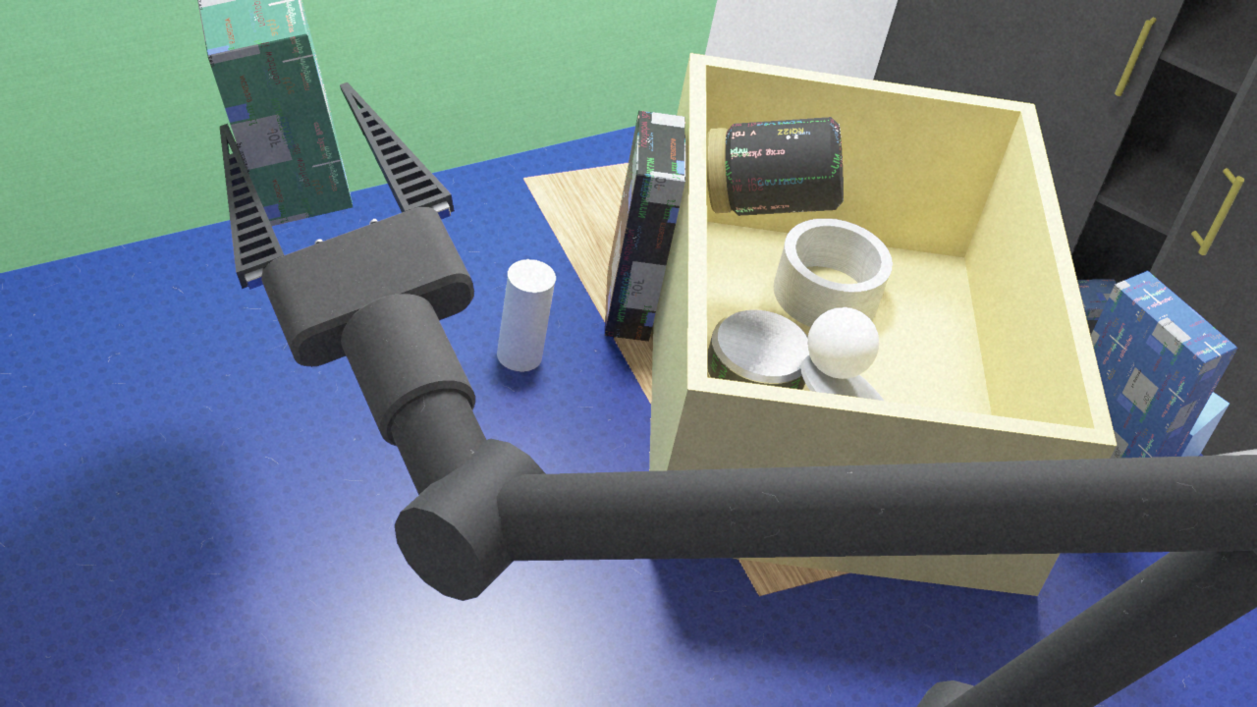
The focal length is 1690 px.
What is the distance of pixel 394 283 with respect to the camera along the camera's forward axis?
0.963 meters

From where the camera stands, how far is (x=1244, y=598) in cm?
81.9

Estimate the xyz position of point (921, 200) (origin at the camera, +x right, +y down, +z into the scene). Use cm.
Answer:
(26.2, -13.7, 151.5)

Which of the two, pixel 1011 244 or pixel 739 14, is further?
pixel 739 14

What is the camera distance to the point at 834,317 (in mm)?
1337

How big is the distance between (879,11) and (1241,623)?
249.7cm

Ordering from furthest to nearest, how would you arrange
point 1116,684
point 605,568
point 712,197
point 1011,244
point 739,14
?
point 739,14
point 1011,244
point 712,197
point 605,568
point 1116,684

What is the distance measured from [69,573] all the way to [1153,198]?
206.6cm

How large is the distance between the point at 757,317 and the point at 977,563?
280mm

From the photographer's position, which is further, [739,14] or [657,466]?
[739,14]

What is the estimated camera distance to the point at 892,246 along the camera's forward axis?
5.095ft

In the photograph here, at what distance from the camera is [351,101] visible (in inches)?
42.00

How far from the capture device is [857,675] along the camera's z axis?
120.6 cm

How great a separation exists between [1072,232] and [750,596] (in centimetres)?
172.7

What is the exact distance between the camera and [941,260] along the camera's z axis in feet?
5.088

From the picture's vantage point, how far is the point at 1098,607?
898 mm

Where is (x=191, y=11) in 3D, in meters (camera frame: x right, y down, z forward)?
(-0.400, -0.313, 1.549)
